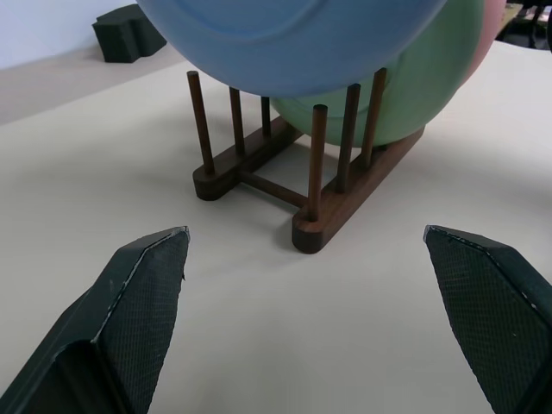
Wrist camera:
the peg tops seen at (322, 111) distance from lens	17.5 centimetres
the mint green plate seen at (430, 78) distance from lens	21.8 centimetres
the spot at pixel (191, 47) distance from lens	17.9 centimetres
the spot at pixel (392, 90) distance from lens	23.4 centimetres
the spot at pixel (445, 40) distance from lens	20.3 centimetres
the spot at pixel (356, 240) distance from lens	23.7 centimetres
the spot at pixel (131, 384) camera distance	6.4 centimetres
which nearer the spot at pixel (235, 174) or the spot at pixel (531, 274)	The spot at pixel (531, 274)
